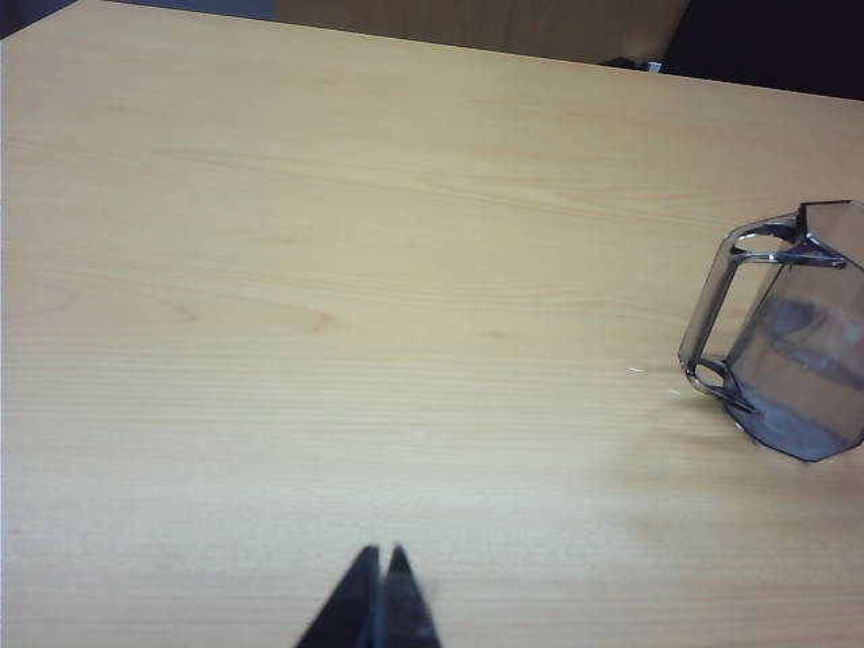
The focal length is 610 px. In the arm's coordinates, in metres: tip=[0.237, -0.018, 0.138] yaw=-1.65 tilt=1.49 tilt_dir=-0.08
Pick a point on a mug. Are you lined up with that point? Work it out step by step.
Mug: at (787, 381)
Where the gripper would land if lowered straight down: below the image
Gap right in the image ≈ 0.170 m
Gap up in the image ≈ 0.160 m
Image right, in the arm's axes = (cos(yaw), sin(yaw)) = (cos(-1.65), sin(-1.65)) = (-0.079, -0.997)
Image up, in the arm's axes = (-sin(yaw), cos(yaw)) = (0.997, -0.079)
Move = gap right × image right + gap up × image up = 0.170 × (-0.079, -0.997) + 0.160 × (0.997, -0.079) = (0.146, -0.182) m
Target = tip + move = (0.237, -0.018) + (0.146, -0.182) = (0.383, -0.200) m
Length of the move = √(0.146² + (-0.182)²) = 0.233 m
Lined up (within 0.02 m)? 0.233 ≥ 0.02, so no
